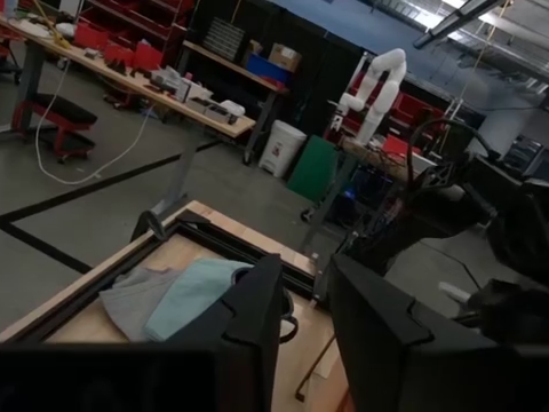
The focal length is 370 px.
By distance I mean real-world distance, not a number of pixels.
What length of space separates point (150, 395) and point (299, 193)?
4462mm

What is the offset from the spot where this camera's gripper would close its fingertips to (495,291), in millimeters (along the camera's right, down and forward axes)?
(135, 36, 131)

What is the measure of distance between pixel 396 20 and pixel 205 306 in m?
5.292

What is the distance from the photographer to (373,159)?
2402 millimetres

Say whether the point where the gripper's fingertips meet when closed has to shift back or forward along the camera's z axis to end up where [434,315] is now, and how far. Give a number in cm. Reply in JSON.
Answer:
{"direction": "back", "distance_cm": 4.2}

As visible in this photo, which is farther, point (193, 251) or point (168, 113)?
point (168, 113)

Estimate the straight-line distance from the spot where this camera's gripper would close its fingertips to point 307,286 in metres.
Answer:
0.687

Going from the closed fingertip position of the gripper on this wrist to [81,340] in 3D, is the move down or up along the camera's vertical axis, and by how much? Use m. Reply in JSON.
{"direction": "down", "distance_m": 0.141}

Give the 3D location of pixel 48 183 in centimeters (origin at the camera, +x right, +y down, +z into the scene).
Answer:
(-144.6, -14.2, 237.0)

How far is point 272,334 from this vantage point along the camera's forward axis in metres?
0.080

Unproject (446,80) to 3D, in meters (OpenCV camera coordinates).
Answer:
(2.400, -1.744, 5.122)

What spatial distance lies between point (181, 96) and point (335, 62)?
285.8 cm

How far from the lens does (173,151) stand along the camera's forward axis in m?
3.927

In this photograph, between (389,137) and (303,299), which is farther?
(389,137)

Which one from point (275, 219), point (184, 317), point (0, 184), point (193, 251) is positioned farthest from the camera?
point (275, 219)

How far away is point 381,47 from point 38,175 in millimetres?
4342

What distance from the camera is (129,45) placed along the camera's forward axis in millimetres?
2730

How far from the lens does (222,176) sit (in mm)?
3919

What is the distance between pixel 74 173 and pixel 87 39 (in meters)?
0.905

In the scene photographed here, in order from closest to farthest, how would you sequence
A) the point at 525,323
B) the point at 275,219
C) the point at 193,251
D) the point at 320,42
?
1. the point at 525,323
2. the point at 193,251
3. the point at 275,219
4. the point at 320,42

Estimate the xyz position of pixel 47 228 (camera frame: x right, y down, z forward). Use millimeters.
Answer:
(-1214, 120, 1978)

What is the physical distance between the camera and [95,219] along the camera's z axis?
2248 millimetres

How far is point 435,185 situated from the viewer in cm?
41.6

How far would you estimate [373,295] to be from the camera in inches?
3.01

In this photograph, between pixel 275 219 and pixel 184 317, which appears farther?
pixel 275 219

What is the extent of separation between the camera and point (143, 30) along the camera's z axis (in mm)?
4495

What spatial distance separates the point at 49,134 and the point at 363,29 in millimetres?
3978
